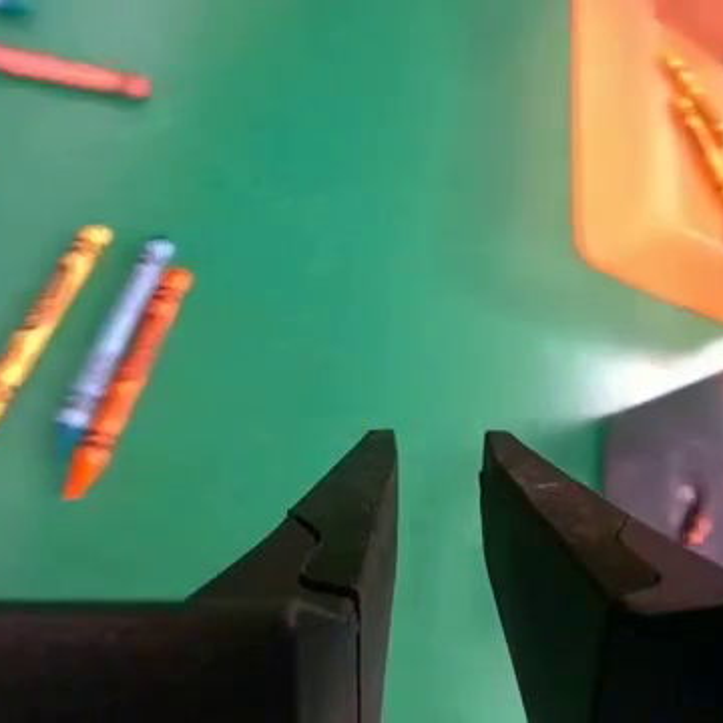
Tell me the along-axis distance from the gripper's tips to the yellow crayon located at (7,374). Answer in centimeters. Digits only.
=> 10.1
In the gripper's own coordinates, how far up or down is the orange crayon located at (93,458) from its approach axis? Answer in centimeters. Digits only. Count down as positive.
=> 5.4
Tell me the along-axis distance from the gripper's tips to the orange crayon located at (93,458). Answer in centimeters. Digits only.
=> 9.7
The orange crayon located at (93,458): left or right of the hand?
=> left
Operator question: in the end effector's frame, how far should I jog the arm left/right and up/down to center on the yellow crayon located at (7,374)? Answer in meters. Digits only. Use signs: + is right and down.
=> -0.137, 0.025
